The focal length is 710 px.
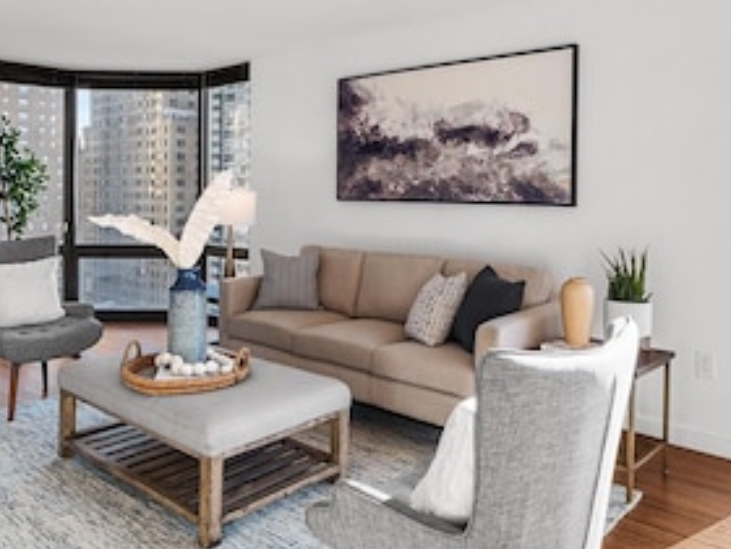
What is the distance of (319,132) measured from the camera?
17.9 feet

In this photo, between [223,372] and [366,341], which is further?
[366,341]

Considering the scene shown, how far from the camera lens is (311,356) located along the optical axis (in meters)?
4.18

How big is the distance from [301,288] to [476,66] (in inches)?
73.0

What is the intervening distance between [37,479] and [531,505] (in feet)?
8.04

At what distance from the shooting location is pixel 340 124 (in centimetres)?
522

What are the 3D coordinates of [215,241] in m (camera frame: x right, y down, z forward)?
(-1.43, -0.33, 6.62)

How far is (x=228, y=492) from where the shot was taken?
3002 mm

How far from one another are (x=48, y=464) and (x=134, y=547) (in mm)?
945

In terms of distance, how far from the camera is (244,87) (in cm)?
630

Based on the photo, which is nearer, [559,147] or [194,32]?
[559,147]

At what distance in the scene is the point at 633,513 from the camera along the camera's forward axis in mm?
3132

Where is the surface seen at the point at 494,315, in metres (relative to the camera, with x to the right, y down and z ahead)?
(0.65, 0.19, 3.71)

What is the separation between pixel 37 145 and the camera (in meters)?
6.31

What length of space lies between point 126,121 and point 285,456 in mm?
4439

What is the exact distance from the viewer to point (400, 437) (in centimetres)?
389

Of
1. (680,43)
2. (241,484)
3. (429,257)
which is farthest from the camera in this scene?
(429,257)

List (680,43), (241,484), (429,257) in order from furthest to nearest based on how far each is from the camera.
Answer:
(429,257)
(680,43)
(241,484)

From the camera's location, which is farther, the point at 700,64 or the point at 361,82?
the point at 361,82

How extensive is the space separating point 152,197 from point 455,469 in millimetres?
5618

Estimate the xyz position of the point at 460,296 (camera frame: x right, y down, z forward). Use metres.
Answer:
(0.51, 0.10, 3.97)

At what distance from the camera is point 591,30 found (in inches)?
155

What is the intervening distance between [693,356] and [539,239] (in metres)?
1.02
